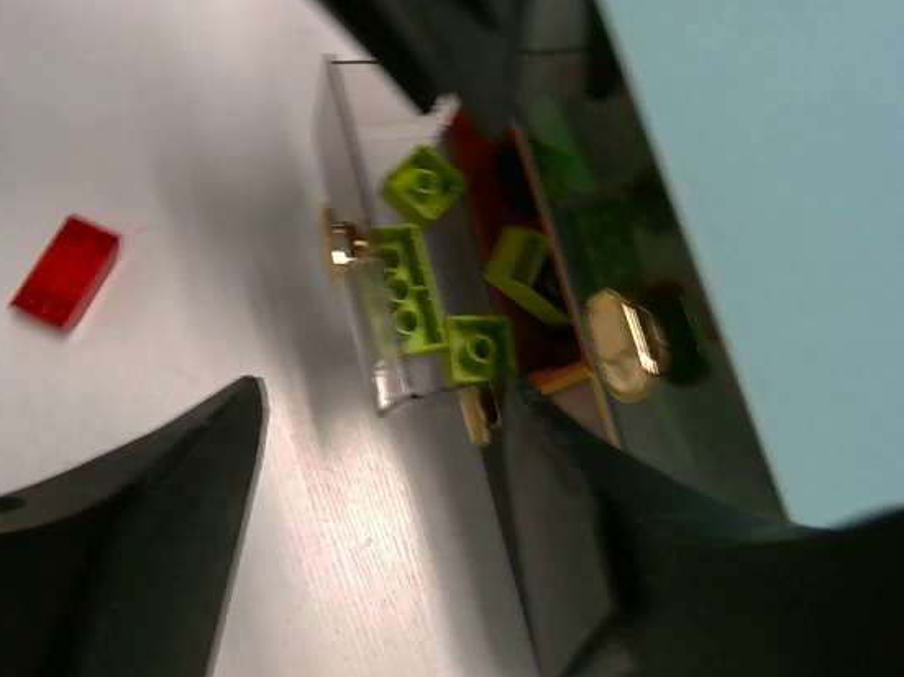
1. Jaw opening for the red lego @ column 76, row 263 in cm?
It's about 3.5 cm across.
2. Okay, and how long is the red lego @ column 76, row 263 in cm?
Around 6.1 cm long.
